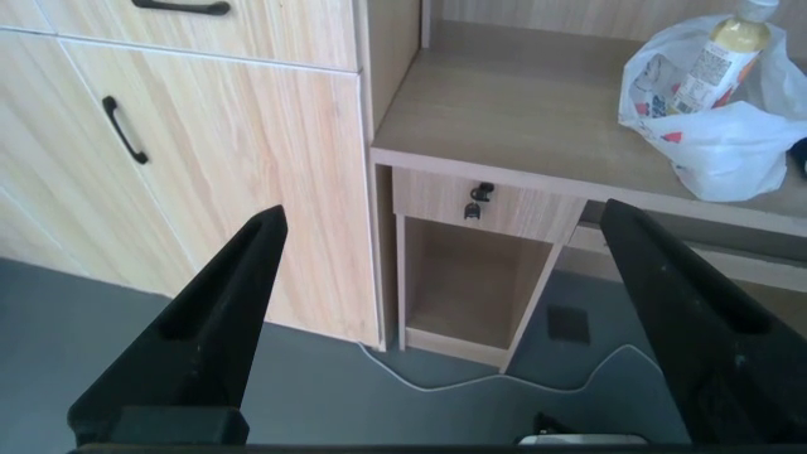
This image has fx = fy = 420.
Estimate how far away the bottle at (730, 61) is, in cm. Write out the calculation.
Real size ≈ 6.1 cm
Edge pixels: (706, 45), (746, 73)
Size in the image = √((746 - 706)² + (73 - 45)²) = 49 px
Depth = focal length × real size / size in the image = 420 × 6.1 / 49 = 52.3 cm
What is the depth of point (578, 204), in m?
0.551
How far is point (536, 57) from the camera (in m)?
0.701
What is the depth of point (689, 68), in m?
0.615
